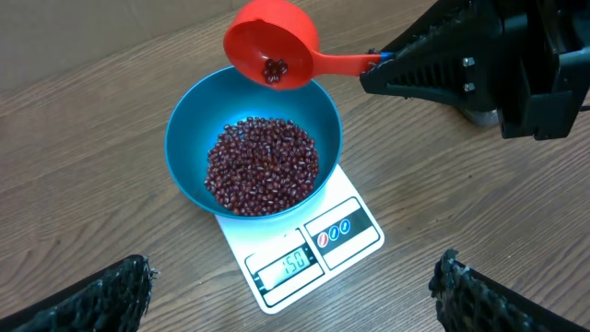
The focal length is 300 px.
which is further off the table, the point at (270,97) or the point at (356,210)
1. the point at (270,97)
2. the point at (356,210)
1.
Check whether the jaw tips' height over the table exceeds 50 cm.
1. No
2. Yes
1.
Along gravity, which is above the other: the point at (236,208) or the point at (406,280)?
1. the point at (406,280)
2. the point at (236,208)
2.
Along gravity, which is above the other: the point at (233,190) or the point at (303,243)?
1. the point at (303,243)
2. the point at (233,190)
2.
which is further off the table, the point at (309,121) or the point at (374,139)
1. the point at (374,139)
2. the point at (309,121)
2.
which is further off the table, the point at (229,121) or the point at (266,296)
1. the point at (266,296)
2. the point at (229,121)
2.
